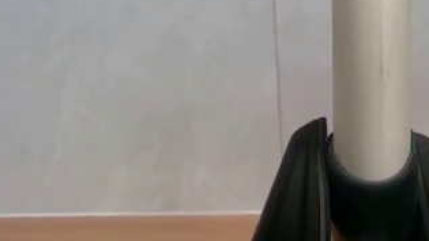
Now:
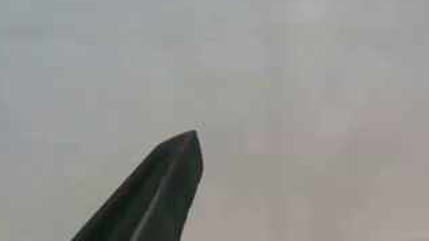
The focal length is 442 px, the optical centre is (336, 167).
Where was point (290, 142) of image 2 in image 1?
[301, 84]
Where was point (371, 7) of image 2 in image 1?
out of view
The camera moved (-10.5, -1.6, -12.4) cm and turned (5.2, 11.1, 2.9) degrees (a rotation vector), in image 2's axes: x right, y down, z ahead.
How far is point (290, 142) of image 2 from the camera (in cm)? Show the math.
In image 1: (301, 84)
Lens distortion: small
Corrected for the turn = (301, 84) rotated by (-5.2, -11.1, -2.9) degrees = (210, 127)
Parallax in x = 210 − 290 = -80 px
Pixels from centre = 210 − 336 = -126 px
Depth = (focal length × move right − pixels from centre × move ahead) / parallax = (442 × (-10.5) − (-126) × (-12.4)) / (-80) = (-4641 − 1562.4) / (-80) = -6203.4 / (-80) = 77.5 cm
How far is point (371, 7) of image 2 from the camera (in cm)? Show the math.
In image 1: out of view, so can't triangulate
Estimated depth ≈ 69.9 cm
